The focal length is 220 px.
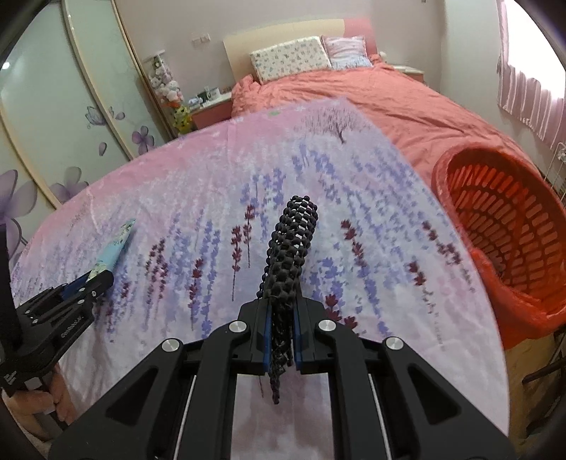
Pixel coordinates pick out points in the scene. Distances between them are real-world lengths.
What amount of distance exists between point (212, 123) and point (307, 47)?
43.49 inches

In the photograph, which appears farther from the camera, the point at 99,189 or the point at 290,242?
the point at 99,189

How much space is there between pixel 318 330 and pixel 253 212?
0.460 feet

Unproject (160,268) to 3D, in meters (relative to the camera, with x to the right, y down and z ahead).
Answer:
(-0.114, 0.035, 0.179)

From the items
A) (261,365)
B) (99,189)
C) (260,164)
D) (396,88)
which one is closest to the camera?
(261,365)

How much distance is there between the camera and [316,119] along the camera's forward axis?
299 millimetres

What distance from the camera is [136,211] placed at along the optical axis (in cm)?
25.4

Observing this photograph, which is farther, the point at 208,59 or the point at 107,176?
the point at 208,59

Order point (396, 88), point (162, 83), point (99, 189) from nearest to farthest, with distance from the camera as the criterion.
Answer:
point (99, 189) → point (396, 88) → point (162, 83)

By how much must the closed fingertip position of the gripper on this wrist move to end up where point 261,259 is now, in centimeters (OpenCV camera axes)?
(-1.7, -1.4, 3.3)

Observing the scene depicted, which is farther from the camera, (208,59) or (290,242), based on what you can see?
(208,59)

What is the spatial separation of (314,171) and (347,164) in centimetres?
3.6

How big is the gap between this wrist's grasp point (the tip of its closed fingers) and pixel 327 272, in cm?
3.4

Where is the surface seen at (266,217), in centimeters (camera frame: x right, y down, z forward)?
(-1.4, -1.1, 18.9)

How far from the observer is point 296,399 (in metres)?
0.10

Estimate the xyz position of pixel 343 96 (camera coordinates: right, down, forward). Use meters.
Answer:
(0.344, -0.758, 1.034)

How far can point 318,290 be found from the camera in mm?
138

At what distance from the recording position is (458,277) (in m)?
0.12

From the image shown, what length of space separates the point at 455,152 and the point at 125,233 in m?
0.43

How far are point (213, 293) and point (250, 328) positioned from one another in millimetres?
86

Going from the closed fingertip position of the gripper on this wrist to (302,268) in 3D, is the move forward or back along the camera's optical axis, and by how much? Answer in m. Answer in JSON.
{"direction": "forward", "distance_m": 0.020}

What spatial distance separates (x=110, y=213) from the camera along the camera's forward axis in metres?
0.28

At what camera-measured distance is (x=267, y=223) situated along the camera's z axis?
0.605ft

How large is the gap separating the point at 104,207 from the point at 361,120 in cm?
45.9

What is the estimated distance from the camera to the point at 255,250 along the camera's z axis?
0.17 m

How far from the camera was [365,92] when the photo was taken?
1.04 m

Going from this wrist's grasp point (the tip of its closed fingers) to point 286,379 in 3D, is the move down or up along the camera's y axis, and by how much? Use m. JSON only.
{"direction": "down", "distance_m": 0.049}
